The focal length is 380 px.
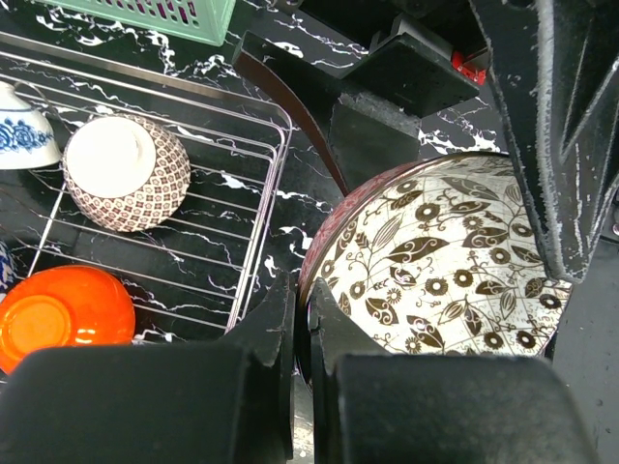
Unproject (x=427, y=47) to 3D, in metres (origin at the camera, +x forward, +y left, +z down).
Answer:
(0.155, -0.048, -0.078)

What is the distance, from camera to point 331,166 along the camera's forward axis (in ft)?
0.591

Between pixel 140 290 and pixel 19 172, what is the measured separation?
182 mm

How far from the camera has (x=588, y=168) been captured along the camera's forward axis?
0.107m

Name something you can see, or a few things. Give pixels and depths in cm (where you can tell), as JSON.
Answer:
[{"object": "rack", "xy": [275, 164], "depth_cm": 42.2}, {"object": "blue-and-white bowl", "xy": [19, 130], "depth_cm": 30.4}, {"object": "orange bowl", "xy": [63, 307], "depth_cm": 29.8}, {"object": "upside-down net-pattern bowl", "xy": [126, 172]}]

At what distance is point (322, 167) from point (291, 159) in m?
0.036

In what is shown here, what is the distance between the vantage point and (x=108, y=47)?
0.429 metres

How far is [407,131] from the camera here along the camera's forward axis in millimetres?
195

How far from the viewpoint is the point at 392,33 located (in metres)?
0.154

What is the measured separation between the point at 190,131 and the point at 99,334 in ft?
0.757

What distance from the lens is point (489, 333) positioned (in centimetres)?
16.4

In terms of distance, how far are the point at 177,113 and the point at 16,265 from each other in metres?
0.228

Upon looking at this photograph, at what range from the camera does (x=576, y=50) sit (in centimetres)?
9.8

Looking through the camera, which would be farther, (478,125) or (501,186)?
(478,125)

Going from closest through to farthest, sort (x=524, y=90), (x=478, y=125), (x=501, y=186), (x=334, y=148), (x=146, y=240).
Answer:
(x=524, y=90) → (x=501, y=186) → (x=334, y=148) → (x=146, y=240) → (x=478, y=125)

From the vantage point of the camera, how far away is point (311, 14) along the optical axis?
16.7 centimetres

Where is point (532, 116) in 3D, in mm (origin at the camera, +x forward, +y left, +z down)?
(96, -57, -31)

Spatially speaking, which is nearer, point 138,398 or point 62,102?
point 138,398
